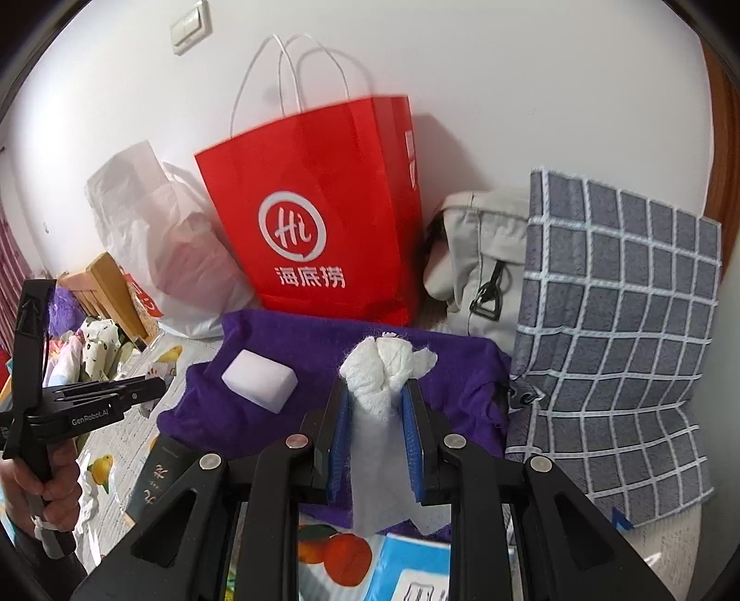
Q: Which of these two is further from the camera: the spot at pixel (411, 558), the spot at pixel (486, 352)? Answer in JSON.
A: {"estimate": "spot at pixel (486, 352)"}
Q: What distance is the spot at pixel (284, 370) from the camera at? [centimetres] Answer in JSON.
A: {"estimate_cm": 30.1}
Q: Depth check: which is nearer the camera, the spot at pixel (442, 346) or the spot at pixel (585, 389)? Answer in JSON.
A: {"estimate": "spot at pixel (585, 389)"}
